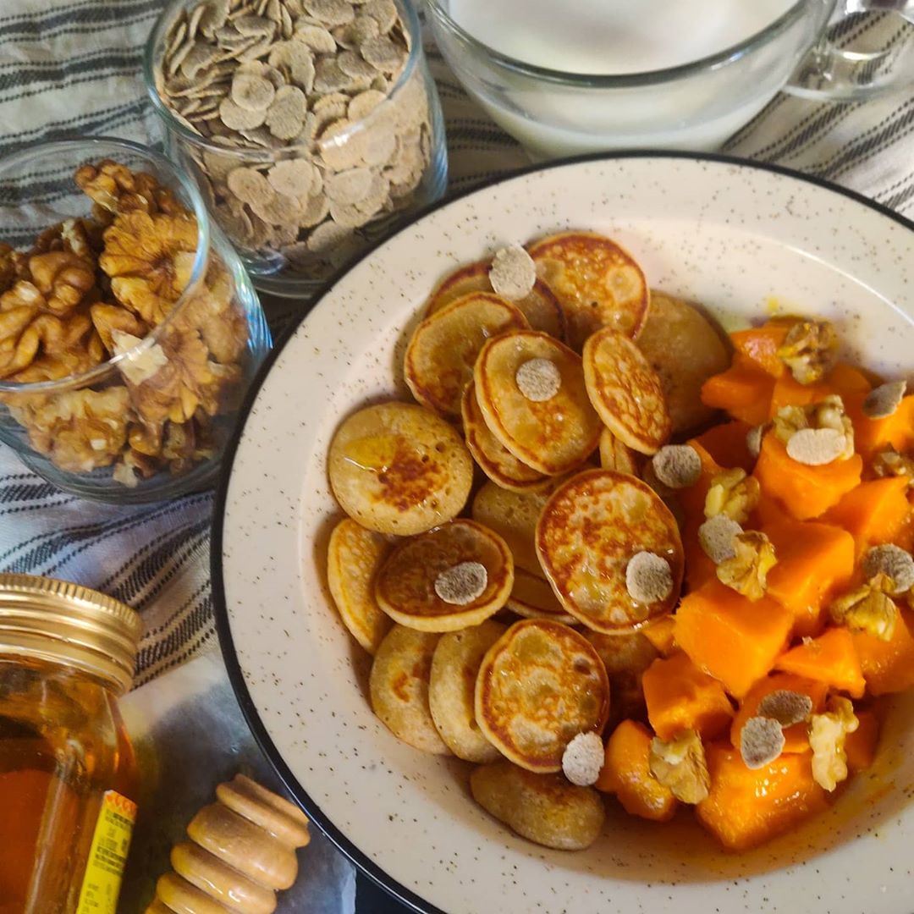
Q: Would a ruler show the walnut piece near 79,426 as wider than 0.4 inches? Write 1 for yes and 0 for no.
A: 1
Q: Roughly how long would you say the walnut half near 832,741 is (inches)? Use a full sentence.
A: Lengthwise, the walnut half near 832,741 comes in at around 1 inch.
Q: Exceeds 0.6 inches in width: the mini pancake near 606,547? Write 1 for yes and 0 for no.
A: 1
